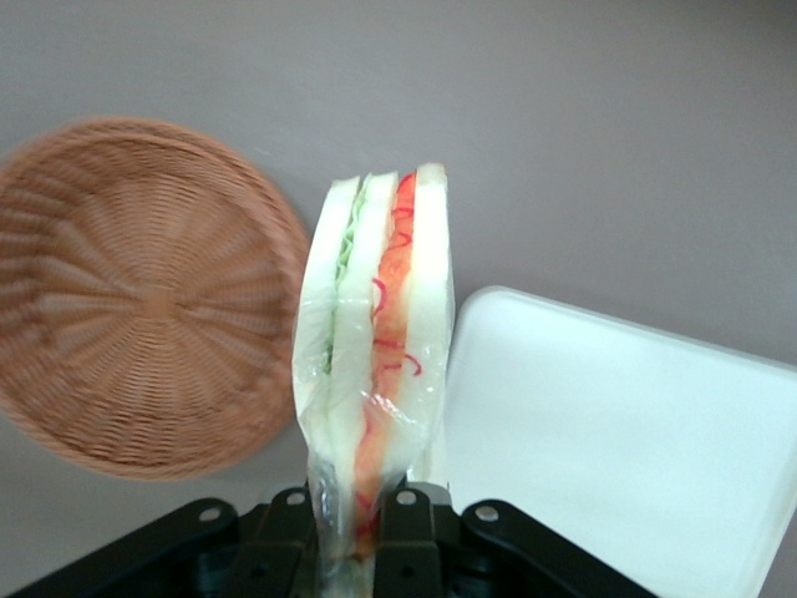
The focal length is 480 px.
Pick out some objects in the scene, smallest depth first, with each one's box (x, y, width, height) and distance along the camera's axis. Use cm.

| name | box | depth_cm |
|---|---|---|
| brown wicker basket | [0, 118, 309, 362] | 41.7 |
| white plastic tray | [445, 288, 352, 310] | 47.2 |

